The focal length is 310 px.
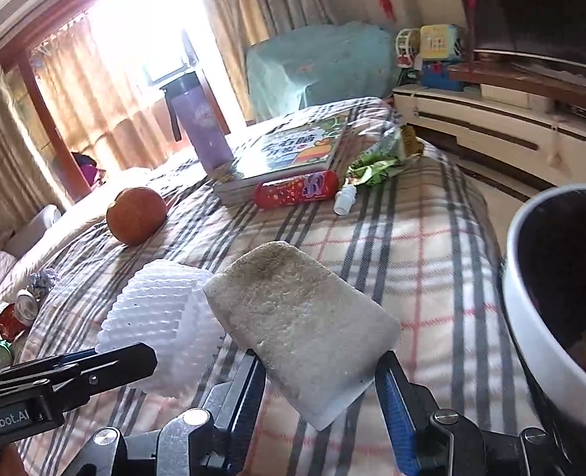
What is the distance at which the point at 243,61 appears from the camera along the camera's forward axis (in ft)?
6.924

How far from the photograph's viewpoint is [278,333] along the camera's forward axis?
113 millimetres

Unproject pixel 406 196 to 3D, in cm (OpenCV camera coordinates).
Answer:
(10.0, -3.9, 26.7)

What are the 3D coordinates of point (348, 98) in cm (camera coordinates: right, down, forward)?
(28.5, -77.2, 158.4)

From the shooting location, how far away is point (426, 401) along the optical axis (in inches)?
3.01

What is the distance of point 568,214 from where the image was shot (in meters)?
0.171

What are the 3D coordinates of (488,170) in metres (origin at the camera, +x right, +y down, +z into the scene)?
(0.824, -0.316, 1.136)

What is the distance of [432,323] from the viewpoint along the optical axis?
0.160 metres

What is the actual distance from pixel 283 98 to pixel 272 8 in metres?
1.013

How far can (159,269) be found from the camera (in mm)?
186

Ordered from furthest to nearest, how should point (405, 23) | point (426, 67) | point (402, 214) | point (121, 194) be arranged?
1. point (405, 23)
2. point (426, 67)
3. point (121, 194)
4. point (402, 214)

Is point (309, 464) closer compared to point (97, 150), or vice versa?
point (309, 464)

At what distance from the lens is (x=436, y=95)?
1.237 meters

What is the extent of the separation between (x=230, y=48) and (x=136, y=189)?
2151 millimetres

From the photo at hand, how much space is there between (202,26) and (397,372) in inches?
104.18

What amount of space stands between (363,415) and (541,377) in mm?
89

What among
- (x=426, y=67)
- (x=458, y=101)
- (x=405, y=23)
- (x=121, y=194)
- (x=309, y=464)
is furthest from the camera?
(x=405, y=23)

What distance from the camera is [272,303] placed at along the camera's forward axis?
0.406 ft

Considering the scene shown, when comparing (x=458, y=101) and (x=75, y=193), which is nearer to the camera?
(x=458, y=101)

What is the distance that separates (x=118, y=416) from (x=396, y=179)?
1.071 ft

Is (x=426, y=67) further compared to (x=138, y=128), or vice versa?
(x=138, y=128)

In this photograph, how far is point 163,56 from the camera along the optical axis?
3.043 m

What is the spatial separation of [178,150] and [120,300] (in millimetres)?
3850
